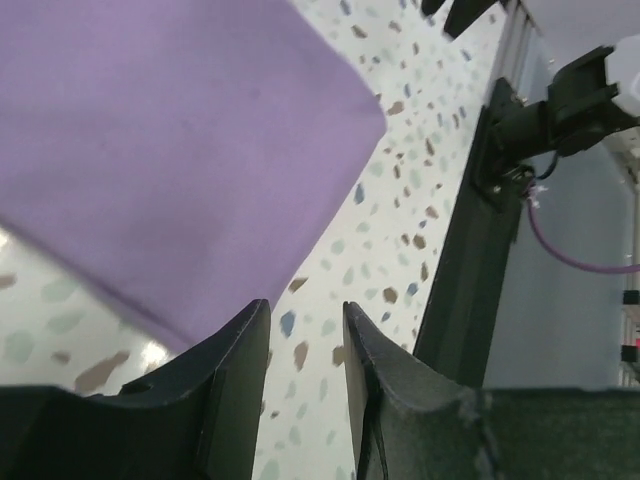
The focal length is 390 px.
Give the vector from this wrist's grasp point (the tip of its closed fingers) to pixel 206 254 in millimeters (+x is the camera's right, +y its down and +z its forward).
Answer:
(-72, -17, 111)

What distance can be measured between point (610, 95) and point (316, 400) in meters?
0.397

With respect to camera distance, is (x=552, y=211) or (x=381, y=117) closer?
(x=381, y=117)

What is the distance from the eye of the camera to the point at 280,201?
0.301m

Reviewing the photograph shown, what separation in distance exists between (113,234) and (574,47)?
0.779 meters

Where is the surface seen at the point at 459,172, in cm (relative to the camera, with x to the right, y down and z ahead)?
(15.8, -8.4, 46.1)

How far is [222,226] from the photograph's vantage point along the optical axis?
0.880ft

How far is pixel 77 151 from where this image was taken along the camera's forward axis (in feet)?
0.721

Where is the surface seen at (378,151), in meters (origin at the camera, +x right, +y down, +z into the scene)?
(0.050, -0.089, 0.378)

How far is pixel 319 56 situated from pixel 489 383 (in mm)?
381

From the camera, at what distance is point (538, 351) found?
505 millimetres

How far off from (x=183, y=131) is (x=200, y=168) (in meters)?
0.027

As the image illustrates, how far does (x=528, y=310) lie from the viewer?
50.3 cm

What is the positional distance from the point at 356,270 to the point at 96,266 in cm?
19.7

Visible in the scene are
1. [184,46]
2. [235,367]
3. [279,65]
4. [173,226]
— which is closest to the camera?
[235,367]

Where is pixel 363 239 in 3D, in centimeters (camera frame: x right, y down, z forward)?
(3.3, -0.3, 34.9)

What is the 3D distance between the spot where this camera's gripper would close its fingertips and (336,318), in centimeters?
17.5

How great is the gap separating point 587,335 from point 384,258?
17.91 inches

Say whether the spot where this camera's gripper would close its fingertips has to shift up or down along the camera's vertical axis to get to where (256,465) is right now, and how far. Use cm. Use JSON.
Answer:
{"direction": "down", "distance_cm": 12.5}

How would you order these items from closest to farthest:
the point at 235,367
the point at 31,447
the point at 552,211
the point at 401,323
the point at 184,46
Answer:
the point at 31,447 → the point at 235,367 → the point at 184,46 → the point at 401,323 → the point at 552,211

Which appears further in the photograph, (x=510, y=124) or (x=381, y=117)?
(x=510, y=124)

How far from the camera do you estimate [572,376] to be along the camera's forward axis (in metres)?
0.557

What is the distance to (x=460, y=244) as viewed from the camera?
436mm

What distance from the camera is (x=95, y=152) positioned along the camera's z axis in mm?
226

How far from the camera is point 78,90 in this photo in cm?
22.4

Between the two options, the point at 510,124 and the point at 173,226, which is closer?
the point at 173,226

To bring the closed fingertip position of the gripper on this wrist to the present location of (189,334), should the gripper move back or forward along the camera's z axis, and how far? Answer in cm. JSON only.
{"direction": "forward", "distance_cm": 9.7}
